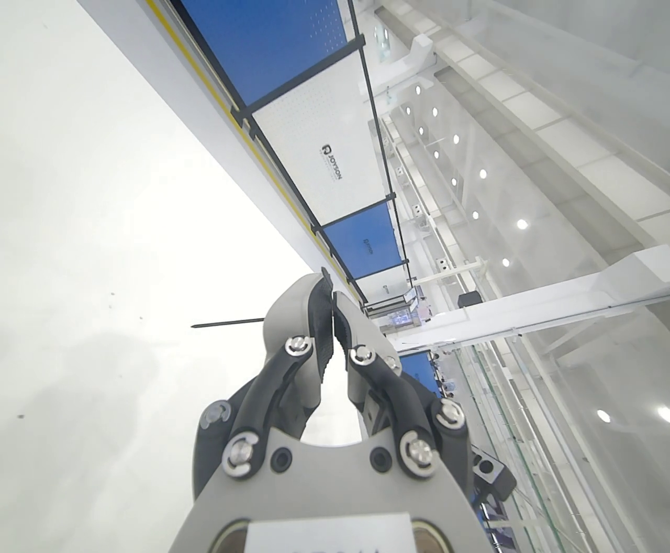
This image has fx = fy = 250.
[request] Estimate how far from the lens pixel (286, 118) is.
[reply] 191.1 cm
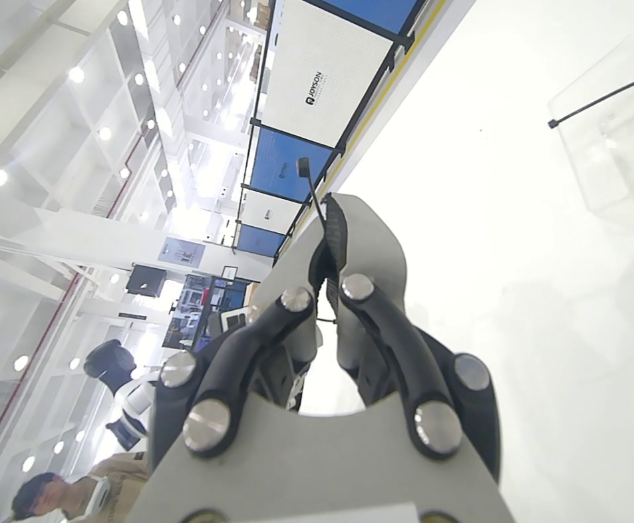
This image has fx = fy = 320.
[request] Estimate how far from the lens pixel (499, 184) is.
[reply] 26.5 cm
